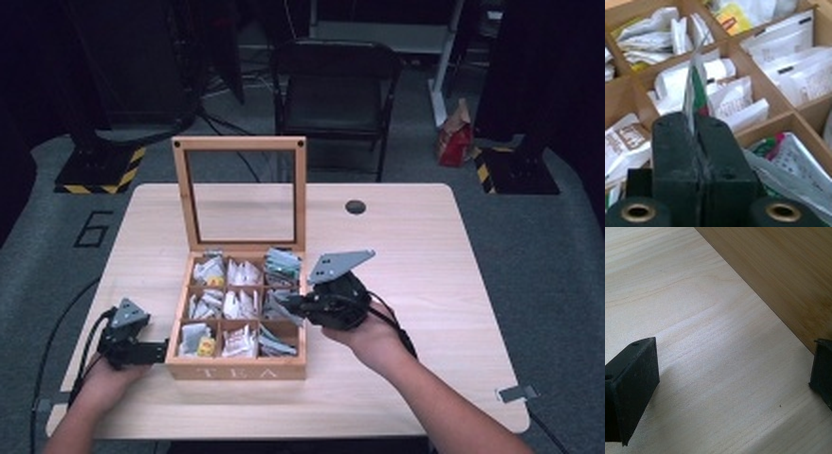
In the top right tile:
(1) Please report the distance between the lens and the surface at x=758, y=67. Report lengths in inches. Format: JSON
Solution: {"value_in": 10.2}
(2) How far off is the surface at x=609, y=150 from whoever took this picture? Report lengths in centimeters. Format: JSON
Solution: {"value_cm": 24.3}
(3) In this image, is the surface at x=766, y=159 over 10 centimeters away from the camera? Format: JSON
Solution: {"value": true}
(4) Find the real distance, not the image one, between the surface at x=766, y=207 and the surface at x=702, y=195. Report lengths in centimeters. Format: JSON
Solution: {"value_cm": 1.3}
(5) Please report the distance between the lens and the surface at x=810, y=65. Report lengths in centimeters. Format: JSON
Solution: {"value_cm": 28.2}
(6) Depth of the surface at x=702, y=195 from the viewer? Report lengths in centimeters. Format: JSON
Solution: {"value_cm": 8.1}
